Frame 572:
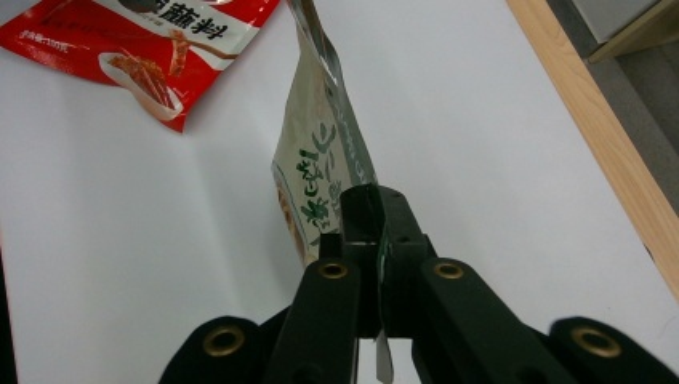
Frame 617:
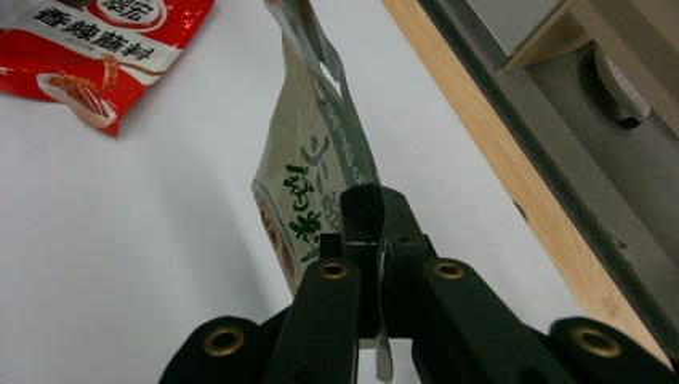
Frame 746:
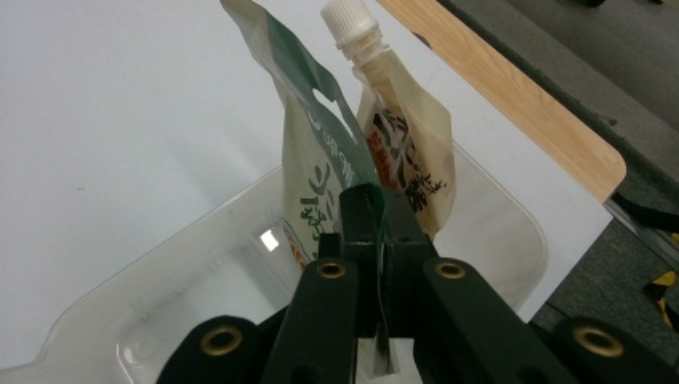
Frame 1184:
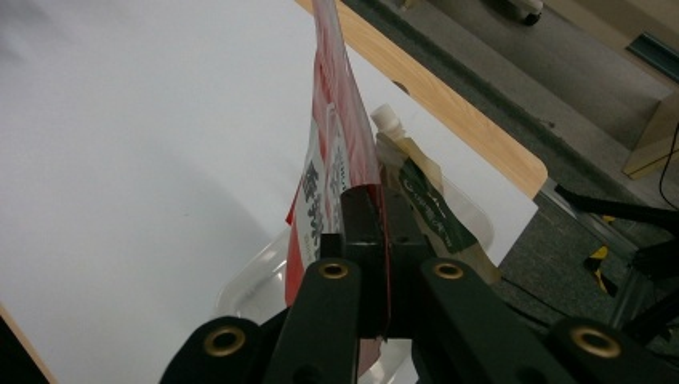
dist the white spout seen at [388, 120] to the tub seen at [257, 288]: 8.2 inches
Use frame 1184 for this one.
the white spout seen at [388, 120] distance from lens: 10.4 inches
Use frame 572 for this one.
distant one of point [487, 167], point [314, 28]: Point [487, 167]
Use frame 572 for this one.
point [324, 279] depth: 2.7 inches
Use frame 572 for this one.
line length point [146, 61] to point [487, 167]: 11.7 inches
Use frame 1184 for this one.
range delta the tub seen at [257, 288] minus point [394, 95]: -5.8 inches
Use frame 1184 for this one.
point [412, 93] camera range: 20.8 inches
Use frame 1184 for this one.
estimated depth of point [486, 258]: 8.7 inches
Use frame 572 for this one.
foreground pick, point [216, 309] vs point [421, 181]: Point [216, 309]
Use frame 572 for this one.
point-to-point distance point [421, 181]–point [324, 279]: 9.7 inches
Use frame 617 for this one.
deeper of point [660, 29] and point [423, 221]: Point [660, 29]
